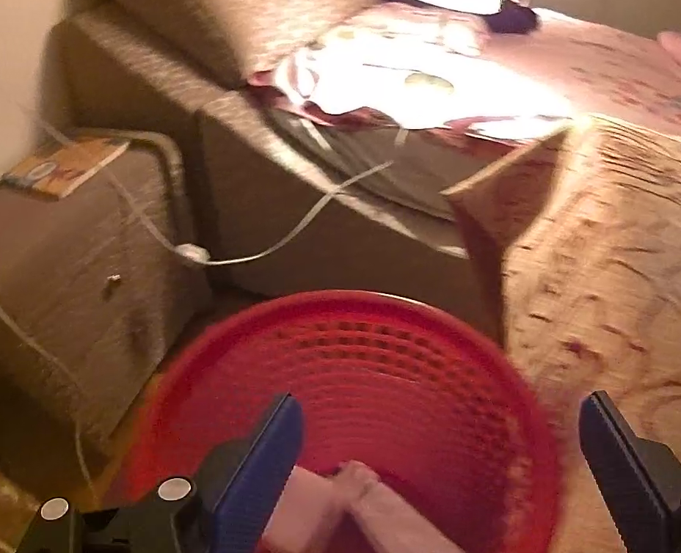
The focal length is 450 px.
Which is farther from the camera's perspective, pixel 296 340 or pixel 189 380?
pixel 296 340

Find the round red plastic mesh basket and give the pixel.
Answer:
[358, 356]

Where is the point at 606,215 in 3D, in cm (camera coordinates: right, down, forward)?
(15.3, -3.7, 23.0)

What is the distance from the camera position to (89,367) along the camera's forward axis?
688 millimetres

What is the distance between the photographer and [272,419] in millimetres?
103

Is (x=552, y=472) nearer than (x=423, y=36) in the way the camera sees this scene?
Yes

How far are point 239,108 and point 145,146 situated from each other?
0.189 meters

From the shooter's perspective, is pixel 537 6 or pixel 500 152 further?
pixel 537 6

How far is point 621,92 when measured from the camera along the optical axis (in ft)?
2.909

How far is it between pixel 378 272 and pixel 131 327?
1.579 feet

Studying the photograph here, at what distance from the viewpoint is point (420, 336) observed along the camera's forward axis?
262mm

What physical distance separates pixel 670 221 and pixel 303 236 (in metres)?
0.684

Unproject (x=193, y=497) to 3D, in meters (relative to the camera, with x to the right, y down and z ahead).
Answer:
(-0.029, 0.040, 0.074)

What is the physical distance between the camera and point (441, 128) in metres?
0.719

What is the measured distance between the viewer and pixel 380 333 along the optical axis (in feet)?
0.895

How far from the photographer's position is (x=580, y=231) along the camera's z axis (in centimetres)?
24.8

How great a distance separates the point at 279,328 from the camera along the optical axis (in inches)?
10.64

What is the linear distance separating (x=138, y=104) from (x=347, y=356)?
0.759 meters
